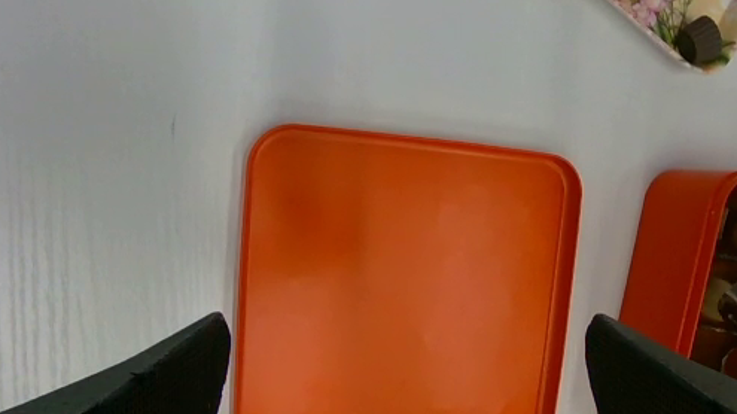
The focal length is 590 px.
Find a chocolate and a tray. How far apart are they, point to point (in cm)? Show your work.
Chocolate: pixel (697, 39), depth: about 33.8 cm
Tray: pixel (407, 262), depth: about 31.6 cm
Offset in the image plane: about 21.3 cm
Depth offset = 33.8 - 31.6 = 2.2 cm
Straight-line distance = sqrt(offset in the image plane^2 + depth offset^2) = sqrt(21.3^2 + 2.2^2) = 21.4 cm
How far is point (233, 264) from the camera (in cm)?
28.5
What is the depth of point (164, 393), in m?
0.11
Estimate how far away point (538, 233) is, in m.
0.34
